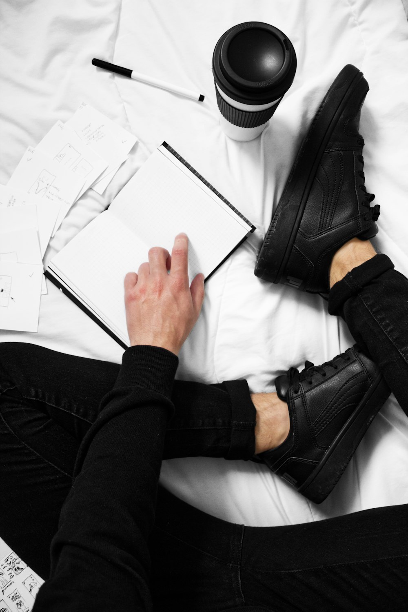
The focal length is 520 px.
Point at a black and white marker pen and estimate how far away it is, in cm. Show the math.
Position in the image: (147, 79)
Endpoints: (92, 60), (203, 98)
Apparent span = sqrt((203 - 92)**2 + (98 - 60)**2) = 117 px
Real span ~ 15.1 cm
Distance = focal length * real span / apparent span = 520 * 15.1 / 117 = 67.1 cm
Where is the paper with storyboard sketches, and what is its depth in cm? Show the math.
Position in the image: (102, 139)
Endpoints: (81, 104), (118, 166)
Apparent span = sqrt((118 - 81)**2 + (166 - 104)**2) = 72 px
Real span ~ 9.4 cm
Distance = focal length * real span / apparent span = 520 * 9.4 / 72 = 67.9 cm
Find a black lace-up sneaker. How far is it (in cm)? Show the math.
Position in the image: (322, 194)
Endpoints: (295, 286), (357, 70)
Apparent span = sqrt((357 - 295)**2 + (286 - 70)**2) = 225 px
Real span ~ 28.8 cm
Distance = focal length * real span / apparent span = 520 * 28.8 / 225 = 66.6 cm
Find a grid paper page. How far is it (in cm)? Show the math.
Position in the image: (178, 212)
Endpoints: (129, 180), (231, 249)
Apparent span = sqrt((231 - 129)**2 + (249 - 180)**2) = 123 px
Real span ~ 15.8 cm
Distance = focal length * real span / apparent span = 520 * 15.8 / 123 = 66.8 cm
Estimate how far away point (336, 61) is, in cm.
68.4
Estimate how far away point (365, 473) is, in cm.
67.1
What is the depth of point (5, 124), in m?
0.68
